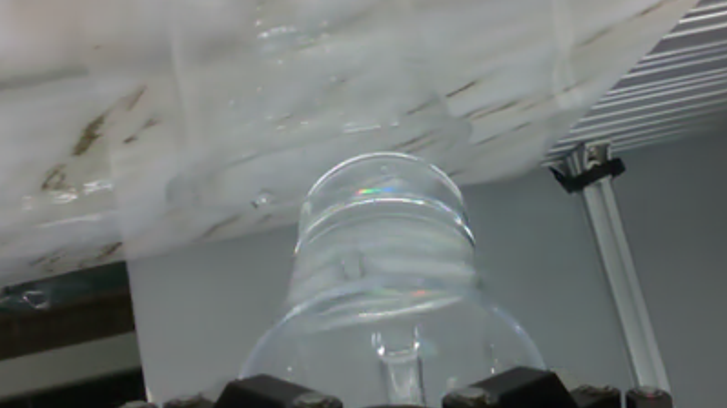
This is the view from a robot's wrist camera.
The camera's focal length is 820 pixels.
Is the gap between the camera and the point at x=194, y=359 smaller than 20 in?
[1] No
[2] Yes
1
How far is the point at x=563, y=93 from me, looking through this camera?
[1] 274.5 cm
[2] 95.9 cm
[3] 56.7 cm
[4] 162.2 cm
3
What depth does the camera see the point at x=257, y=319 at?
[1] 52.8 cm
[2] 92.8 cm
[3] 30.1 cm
2
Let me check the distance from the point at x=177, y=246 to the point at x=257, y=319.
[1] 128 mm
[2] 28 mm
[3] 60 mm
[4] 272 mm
1
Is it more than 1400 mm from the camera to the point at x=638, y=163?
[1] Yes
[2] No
2
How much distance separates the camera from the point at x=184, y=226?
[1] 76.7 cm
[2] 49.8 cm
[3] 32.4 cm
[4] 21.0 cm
1
